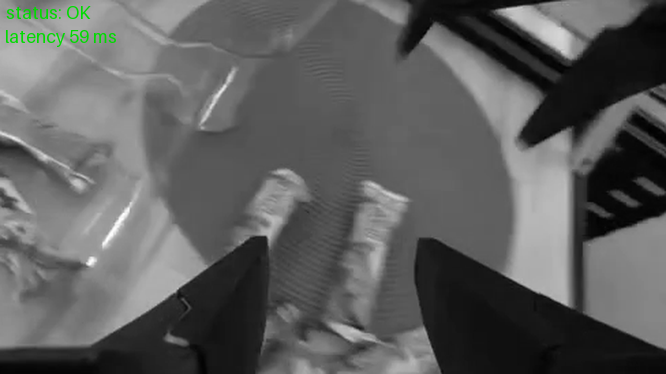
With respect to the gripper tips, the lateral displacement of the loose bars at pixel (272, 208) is 3 cm left.
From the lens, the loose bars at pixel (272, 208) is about 34 cm away.
